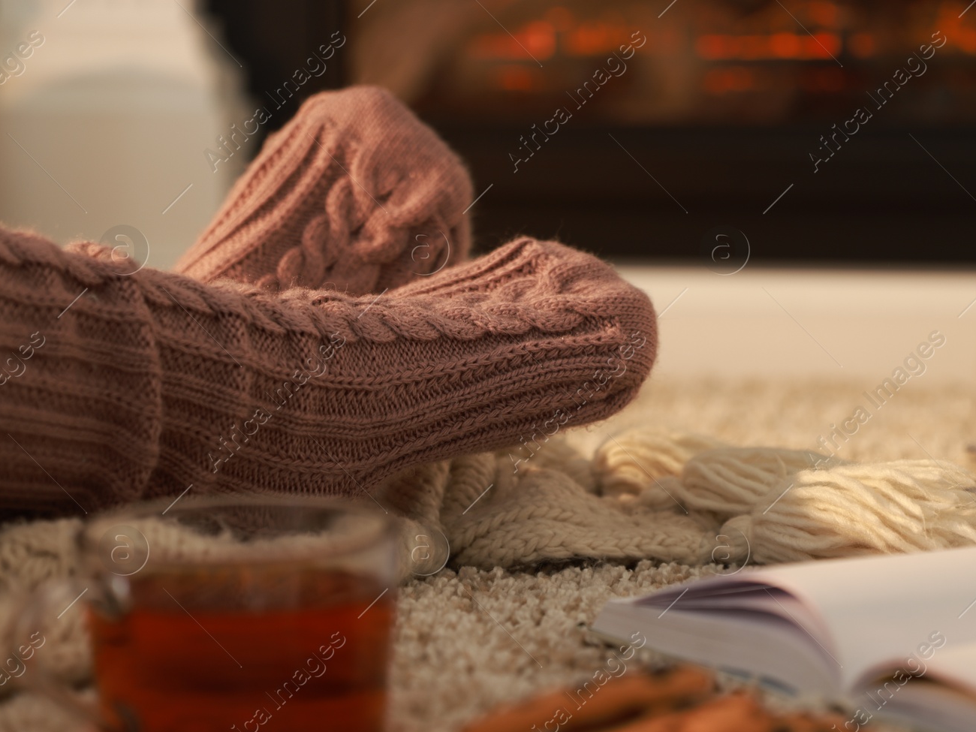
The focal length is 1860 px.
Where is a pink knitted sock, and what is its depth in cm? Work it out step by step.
Pixel: (340, 202)
Edge pixels: (175, 269), (460, 164)
Size in pixels = √((460 - 175)² + (269 - 164)²) = 304 px
Physical size ≈ 14.0 cm
Distance = focal length · physical size / size in pixels = 1860 · 14.0 / 304 = 85.7 cm
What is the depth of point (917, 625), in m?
0.605
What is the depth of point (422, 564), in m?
0.713
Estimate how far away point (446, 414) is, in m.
0.725
